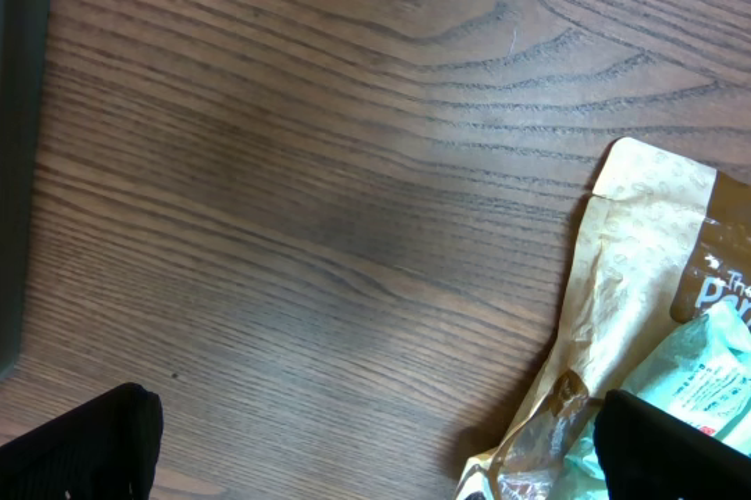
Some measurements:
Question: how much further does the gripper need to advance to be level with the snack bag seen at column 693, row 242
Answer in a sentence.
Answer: Looking down the gripper's axis, the fingertips are behind the snack bag seen at column 693, row 242 by 100 millimeters.

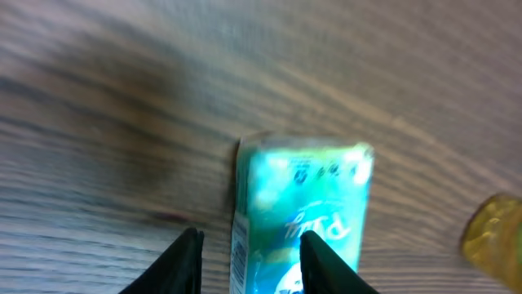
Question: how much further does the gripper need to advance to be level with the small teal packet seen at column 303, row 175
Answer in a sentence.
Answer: Looking down the gripper's axis, the fingertips are behind the small teal packet seen at column 303, row 175 by 9 millimeters.

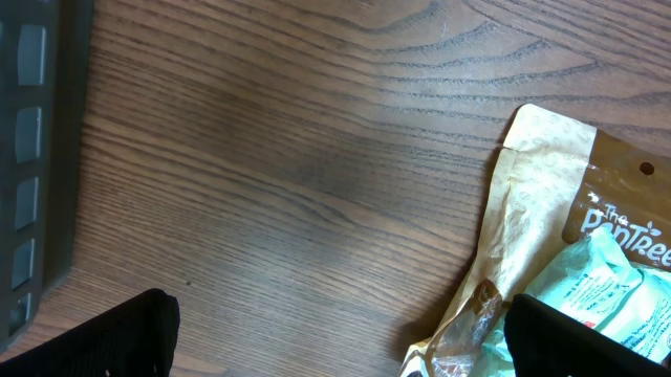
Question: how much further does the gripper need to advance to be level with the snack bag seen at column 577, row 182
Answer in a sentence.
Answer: Looking down the gripper's axis, the fingertips are behind the snack bag seen at column 577, row 182 by 101 millimeters.

